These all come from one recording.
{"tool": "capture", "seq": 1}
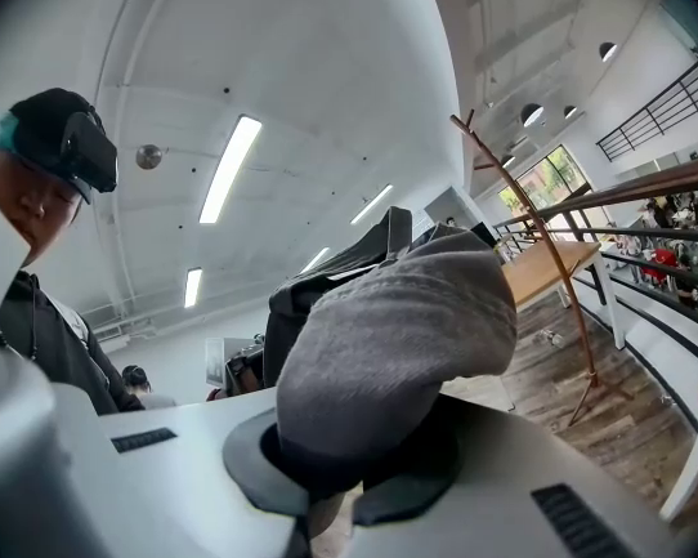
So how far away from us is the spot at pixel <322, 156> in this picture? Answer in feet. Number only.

8.2

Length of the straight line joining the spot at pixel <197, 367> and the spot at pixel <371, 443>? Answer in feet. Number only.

12.9

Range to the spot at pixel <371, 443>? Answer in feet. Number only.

0.2

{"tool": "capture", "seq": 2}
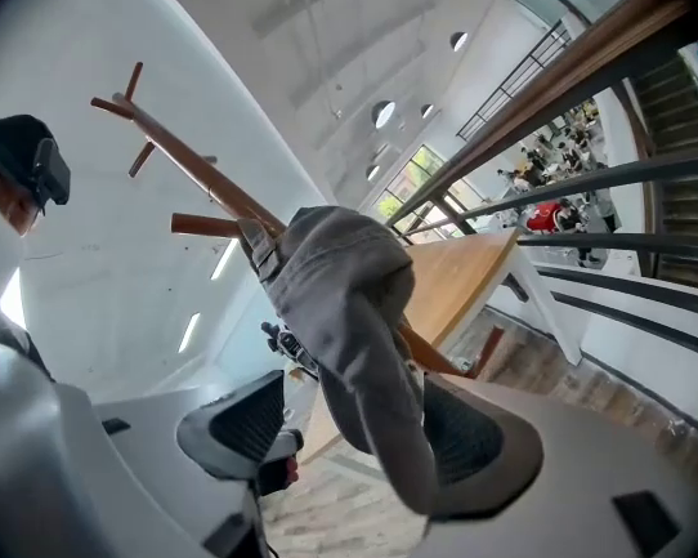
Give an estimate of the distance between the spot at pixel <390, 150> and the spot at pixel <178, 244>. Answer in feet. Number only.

16.3

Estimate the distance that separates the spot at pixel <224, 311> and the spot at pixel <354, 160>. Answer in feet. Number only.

14.4

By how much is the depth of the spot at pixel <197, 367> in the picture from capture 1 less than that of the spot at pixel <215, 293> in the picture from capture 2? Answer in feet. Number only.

2.4

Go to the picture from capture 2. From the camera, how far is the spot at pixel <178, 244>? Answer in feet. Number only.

7.3

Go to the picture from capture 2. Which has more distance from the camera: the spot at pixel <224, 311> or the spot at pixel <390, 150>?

spot at pixel <390, 150>

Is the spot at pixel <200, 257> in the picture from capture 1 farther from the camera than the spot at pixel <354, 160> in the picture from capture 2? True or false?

False

